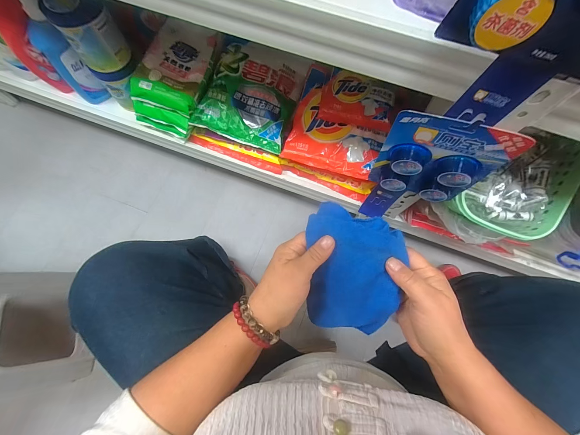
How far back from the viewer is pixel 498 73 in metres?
0.265

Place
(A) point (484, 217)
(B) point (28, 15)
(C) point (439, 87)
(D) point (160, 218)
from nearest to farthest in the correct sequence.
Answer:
(C) point (439, 87)
(A) point (484, 217)
(B) point (28, 15)
(D) point (160, 218)

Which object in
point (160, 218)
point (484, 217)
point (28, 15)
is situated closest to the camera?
point (484, 217)

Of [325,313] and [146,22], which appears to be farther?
[146,22]

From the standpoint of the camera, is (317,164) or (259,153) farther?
(259,153)

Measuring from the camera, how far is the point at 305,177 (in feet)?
2.312

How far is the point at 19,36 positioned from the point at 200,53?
1.414 feet

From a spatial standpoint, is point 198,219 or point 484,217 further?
point 198,219

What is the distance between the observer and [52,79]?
2.372 feet

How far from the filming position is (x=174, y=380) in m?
0.263

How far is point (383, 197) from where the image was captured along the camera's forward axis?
585 millimetres

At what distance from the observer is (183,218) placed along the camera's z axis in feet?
2.744

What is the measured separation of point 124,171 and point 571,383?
1.154 m

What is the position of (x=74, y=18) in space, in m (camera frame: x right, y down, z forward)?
(-0.448, -0.412, 0.528)

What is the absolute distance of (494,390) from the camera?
24.2cm

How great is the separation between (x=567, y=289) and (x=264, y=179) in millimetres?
630

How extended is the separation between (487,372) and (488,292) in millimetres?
217

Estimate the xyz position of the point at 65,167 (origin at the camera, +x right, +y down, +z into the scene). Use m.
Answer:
(-0.784, -0.175, 0.891)

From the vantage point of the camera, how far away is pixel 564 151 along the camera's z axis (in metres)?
0.487

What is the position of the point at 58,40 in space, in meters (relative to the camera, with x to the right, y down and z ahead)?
(-0.548, -0.419, 0.603)

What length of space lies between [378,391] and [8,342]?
72.0cm

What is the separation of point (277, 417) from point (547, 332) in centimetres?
37.2

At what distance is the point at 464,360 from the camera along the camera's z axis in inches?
9.72
